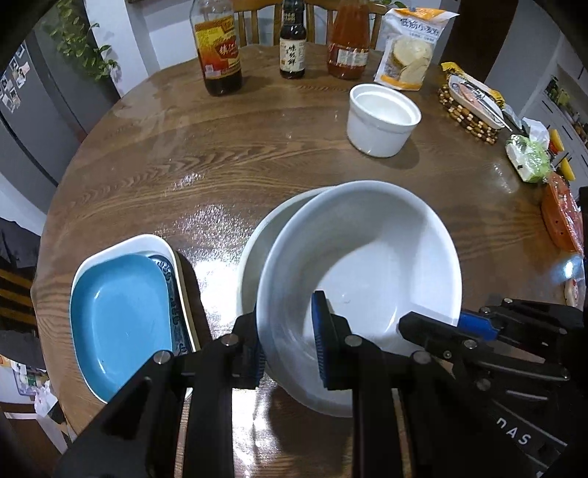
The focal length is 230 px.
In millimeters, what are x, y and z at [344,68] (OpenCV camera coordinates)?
(86, -301, 305)

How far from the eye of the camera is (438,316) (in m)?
0.110

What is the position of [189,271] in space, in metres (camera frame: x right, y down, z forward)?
(-0.097, 0.028, 0.189)

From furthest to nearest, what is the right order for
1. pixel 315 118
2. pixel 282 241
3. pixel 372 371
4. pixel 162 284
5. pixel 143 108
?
1. pixel 143 108
2. pixel 315 118
3. pixel 162 284
4. pixel 282 241
5. pixel 372 371

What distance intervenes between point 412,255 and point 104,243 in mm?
308

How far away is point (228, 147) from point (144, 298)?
19.3 centimetres

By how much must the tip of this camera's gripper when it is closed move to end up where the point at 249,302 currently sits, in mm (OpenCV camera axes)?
(-28, 3, 1)

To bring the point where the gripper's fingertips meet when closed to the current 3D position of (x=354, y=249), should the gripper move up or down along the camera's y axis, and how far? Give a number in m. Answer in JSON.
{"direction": "up", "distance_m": 0.029}

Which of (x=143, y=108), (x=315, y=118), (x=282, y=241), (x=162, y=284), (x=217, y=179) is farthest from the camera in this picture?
(x=143, y=108)

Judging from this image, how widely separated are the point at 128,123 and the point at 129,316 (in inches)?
13.82

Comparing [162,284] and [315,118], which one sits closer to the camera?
[162,284]

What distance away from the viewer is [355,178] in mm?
233

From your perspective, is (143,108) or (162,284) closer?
(162,284)

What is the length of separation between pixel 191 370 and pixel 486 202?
368mm

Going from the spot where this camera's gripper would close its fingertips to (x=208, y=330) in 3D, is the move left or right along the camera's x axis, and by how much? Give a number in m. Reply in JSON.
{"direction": "left", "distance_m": 0.072}

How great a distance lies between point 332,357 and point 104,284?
0.718 feet

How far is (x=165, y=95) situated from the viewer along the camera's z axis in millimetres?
318

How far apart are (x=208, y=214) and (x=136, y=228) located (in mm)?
91

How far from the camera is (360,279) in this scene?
14.0 centimetres

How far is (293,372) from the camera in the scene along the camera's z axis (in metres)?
0.094

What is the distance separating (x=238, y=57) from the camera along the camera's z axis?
25.8 cm

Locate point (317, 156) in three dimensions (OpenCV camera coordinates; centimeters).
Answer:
(2.6, -9.7, 24.5)

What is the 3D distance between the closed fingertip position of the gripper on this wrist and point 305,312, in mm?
11

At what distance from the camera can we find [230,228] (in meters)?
0.206

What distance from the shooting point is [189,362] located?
0.070m

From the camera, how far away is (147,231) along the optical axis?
0.668ft

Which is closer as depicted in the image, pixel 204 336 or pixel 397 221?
pixel 397 221
